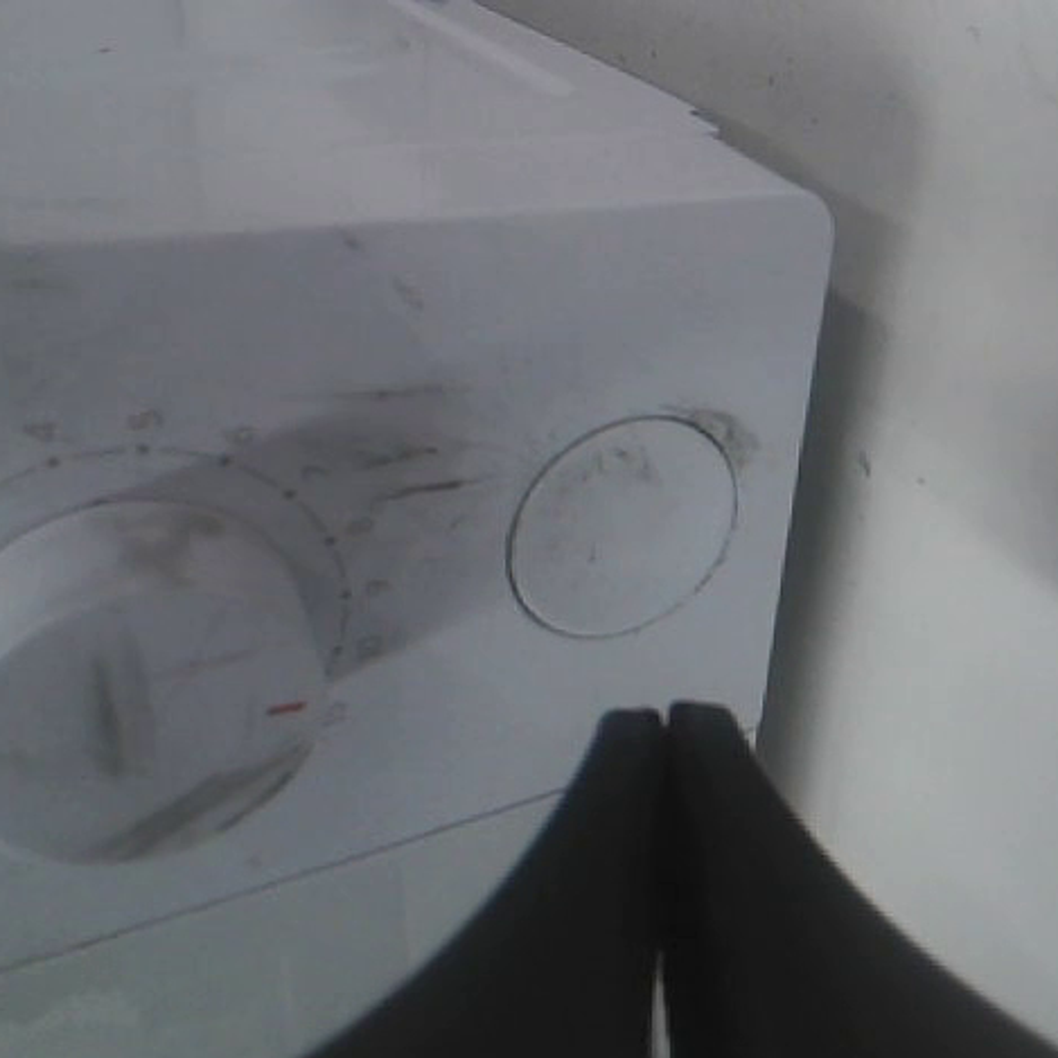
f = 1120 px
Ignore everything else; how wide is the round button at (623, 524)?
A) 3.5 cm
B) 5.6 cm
A
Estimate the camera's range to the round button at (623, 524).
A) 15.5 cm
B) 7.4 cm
A
